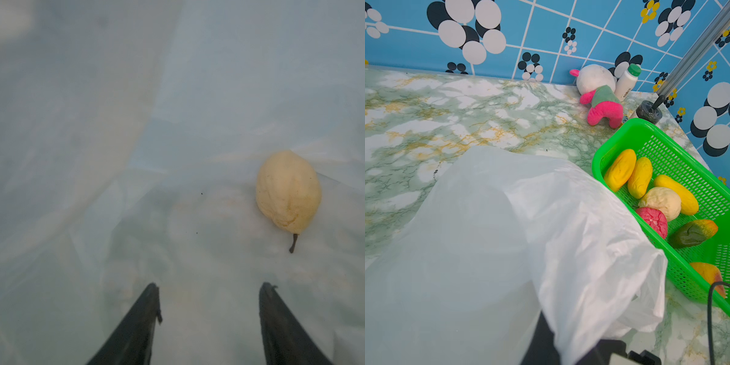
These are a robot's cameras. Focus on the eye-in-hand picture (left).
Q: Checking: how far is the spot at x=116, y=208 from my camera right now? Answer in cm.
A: about 31.3 cm
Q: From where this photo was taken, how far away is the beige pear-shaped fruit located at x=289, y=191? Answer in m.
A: about 0.204 m
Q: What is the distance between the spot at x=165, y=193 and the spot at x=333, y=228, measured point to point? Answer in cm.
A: about 21.8 cm
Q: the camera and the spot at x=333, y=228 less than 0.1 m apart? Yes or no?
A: no
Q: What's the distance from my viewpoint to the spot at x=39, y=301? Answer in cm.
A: about 25.4 cm
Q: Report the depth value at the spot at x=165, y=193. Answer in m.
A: about 0.308 m
